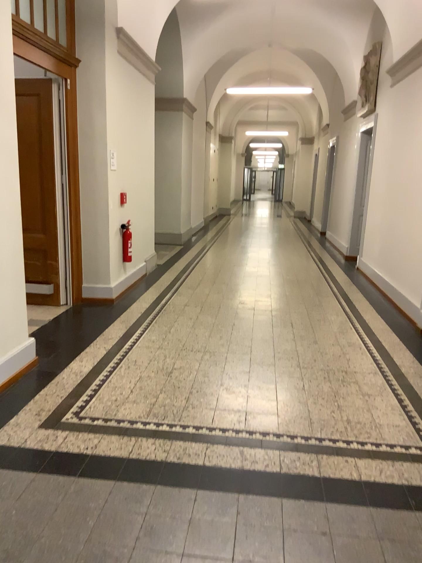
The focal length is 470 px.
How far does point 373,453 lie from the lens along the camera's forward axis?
259 centimetres

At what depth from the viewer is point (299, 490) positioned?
2256mm

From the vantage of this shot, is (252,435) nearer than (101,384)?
Yes

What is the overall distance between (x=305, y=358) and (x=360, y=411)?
2.95 feet

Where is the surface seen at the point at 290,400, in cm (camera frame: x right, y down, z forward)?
(54, 85, 318)

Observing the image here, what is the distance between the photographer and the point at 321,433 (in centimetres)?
278

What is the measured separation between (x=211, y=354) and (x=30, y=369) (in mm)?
1425

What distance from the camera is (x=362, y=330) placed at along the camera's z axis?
4680 millimetres

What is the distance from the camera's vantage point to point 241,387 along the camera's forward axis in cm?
335

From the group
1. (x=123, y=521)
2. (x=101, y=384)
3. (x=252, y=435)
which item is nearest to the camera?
(x=123, y=521)

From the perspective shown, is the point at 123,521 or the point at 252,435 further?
the point at 252,435

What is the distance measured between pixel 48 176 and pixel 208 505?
3.94 meters

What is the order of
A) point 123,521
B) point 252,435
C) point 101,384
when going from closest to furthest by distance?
point 123,521 < point 252,435 < point 101,384

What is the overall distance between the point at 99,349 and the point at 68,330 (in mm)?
618

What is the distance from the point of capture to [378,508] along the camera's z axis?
7.08 feet

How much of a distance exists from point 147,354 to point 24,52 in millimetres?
2716

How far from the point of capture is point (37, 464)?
2391mm

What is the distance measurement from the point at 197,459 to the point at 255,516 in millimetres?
487

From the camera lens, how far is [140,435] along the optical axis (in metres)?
2.69

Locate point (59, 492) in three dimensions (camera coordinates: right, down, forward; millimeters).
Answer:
(-707, 1019, 2191)

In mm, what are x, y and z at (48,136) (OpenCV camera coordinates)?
(-1717, -1473, 4957)

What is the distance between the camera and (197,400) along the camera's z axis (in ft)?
10.3
